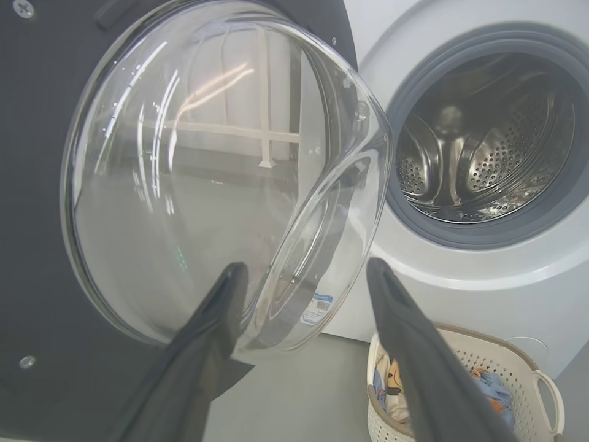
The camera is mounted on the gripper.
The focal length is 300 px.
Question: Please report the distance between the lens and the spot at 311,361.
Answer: 65.6 cm.

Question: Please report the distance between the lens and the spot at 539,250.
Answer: 48.1 cm.

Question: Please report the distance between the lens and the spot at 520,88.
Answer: 38.3 cm.

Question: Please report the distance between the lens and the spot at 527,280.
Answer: 50.0 cm.

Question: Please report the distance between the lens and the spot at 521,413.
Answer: 48.6 cm.

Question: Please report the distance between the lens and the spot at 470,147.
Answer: 45.2 cm.

